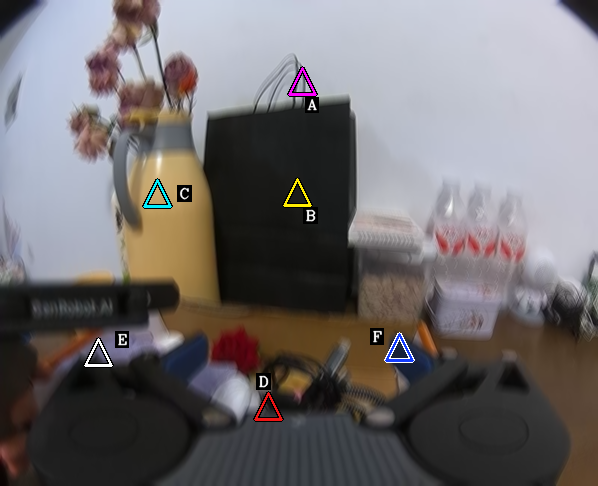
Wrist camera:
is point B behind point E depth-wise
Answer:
Yep
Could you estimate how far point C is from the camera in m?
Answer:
0.31 meters
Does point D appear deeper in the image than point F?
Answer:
Yep
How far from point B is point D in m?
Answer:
0.31 meters
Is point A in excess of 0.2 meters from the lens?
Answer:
Yep
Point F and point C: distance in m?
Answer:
0.32 meters
